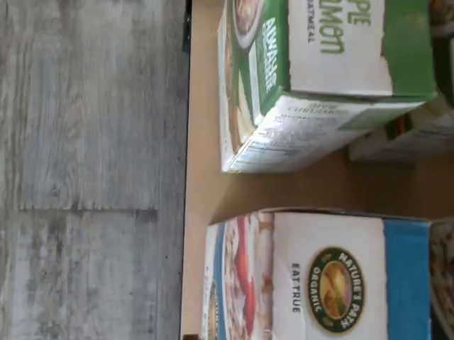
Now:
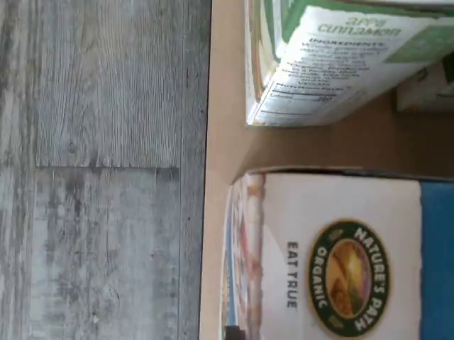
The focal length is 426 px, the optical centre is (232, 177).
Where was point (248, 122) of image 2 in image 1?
[223, 170]
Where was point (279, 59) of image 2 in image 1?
[256, 126]
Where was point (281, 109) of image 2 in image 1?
[254, 160]
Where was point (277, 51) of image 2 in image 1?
[255, 120]
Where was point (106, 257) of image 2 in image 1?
[86, 296]
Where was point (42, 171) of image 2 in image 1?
[26, 214]
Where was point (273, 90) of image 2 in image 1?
[249, 146]
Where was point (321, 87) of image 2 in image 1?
[288, 145]
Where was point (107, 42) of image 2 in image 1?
[91, 95]
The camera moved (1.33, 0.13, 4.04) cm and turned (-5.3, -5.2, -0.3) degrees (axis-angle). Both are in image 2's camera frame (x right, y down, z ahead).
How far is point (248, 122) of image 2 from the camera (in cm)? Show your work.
In image 1: (223, 170)
Lens distortion: small
Corrected for the turn = (223, 170) rotated by (5.3, 5.2, 0.3) degrees = (262, 130)
Shift in x = 262 - 248 = 14 px
Pixels from centre = 262 - 232 = 30 px
Depth = (focal length · move right - pixels from centre · move ahead) / shift = (426 · 1.33 - 30 · 4.04) / 14 = (566.58 - 121.2) / 14 = 445.38 / 14 = 31.8 cm
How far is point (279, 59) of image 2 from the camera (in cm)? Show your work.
In image 1: (256, 126)
Lens distortion: small
Corrected for the turn = (256, 126) rotated by (5.3, 5.2, 0.3) degrees = (296, 85)
Shift in y = 85 - 59 = 26 px
Pixels from centre = 85 - 177 = -92 px
Depth = (focal length · move down - pixels from centre · move ahead) / shift = (426 · 0.13 - (-92) · 4.04) / 26 = (55.38 - (-371.68)) / 26 = 427.06 / 26 = 16.4 cm
